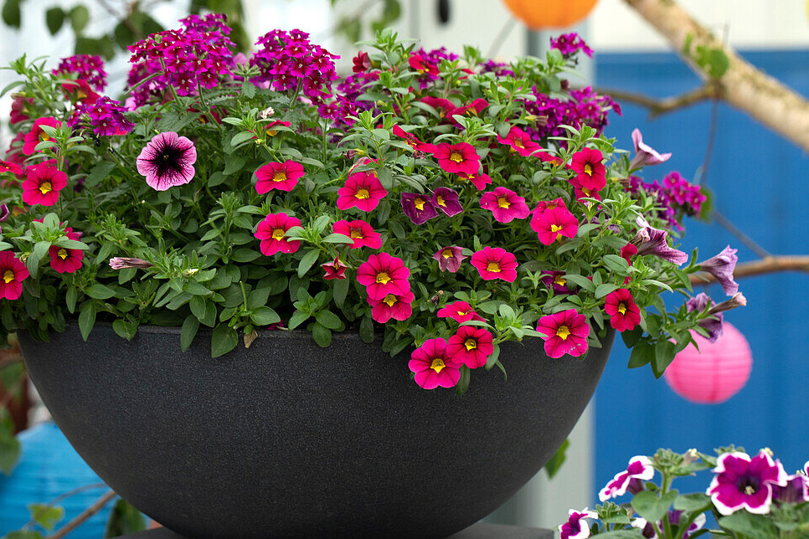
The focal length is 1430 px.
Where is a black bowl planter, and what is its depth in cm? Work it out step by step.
Pixel: (305, 435)
Opposite edges: (56, 422), (559, 444)
Span in pixels = √((559 − 56)² + (444 − 422)²) = 503 px
Physical span ≈ 35.0 cm
Depth = focal length × physical span ÷ span in pixels = 1430 × 35.0 ÷ 503 = 99.5 cm
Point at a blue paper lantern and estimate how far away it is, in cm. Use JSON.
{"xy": [42, 488], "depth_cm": 171.3}
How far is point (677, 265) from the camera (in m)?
1.046
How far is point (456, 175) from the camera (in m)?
1.013
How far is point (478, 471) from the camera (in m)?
1.012
